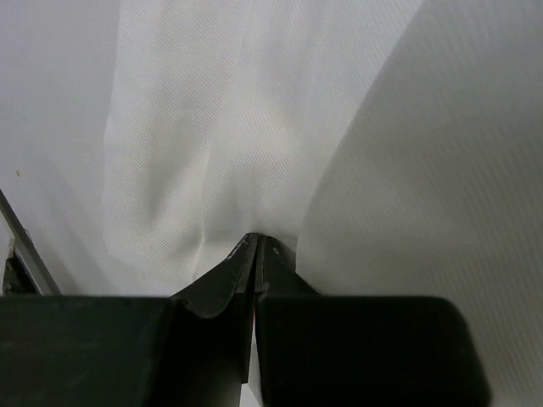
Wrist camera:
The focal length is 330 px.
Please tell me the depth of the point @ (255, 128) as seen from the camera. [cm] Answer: 13 centimeters
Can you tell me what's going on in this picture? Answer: A dark gripper is up close to a piece of pale, wrinkled fabric lying on a light, smooth surface.
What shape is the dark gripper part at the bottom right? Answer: Blocky, with a rounded corner
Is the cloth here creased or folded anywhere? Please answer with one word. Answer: Yes
